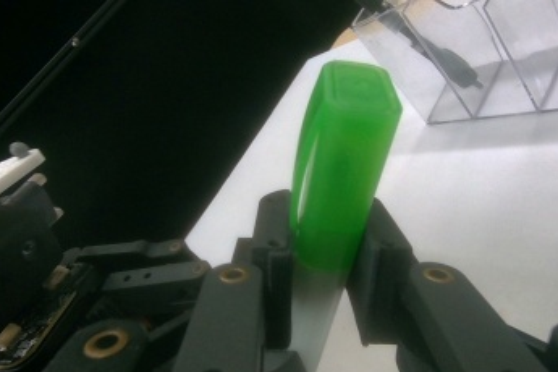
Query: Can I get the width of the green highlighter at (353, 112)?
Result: ~0.019 m
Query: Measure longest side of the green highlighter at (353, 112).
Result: ~0.048 m
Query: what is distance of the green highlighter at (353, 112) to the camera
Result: ~0.067 m
